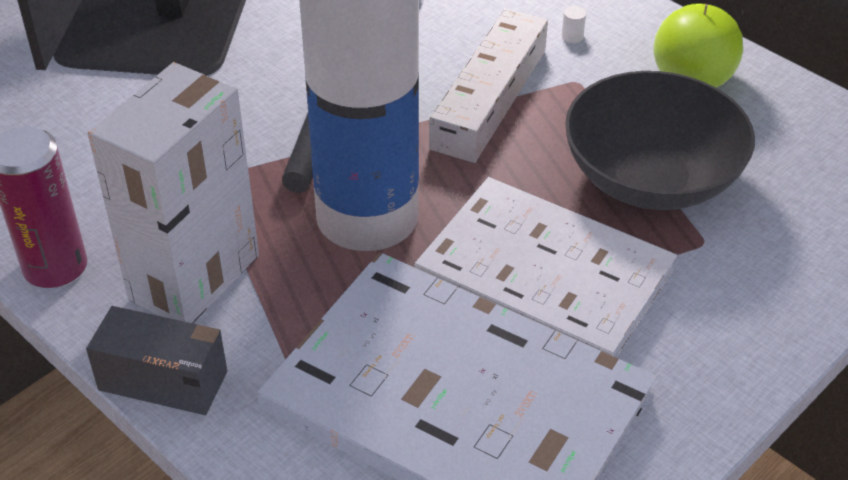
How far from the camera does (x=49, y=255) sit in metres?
1.001

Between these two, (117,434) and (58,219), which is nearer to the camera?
(58,219)

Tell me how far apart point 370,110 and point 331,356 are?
0.187 meters

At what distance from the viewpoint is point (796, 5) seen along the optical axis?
52.24 inches

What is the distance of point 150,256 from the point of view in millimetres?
958

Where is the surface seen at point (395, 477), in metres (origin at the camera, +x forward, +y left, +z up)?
(0.904, 0.020, -0.169)

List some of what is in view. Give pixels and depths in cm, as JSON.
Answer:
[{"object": "box", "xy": [487, 85], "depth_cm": 115.5}]

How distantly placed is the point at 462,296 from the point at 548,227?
0.354 feet

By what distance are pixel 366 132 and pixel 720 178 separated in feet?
1.080

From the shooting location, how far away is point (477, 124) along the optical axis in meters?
1.117

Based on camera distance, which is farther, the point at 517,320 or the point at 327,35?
the point at 517,320

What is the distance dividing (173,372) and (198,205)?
0.125m

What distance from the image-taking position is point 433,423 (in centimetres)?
91.6

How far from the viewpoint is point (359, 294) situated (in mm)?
1002

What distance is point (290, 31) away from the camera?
127.7 cm

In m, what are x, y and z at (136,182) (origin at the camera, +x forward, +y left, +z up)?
(0.902, 0.204, 0.041)

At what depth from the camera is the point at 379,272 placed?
101.9 centimetres

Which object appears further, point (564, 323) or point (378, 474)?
point (564, 323)
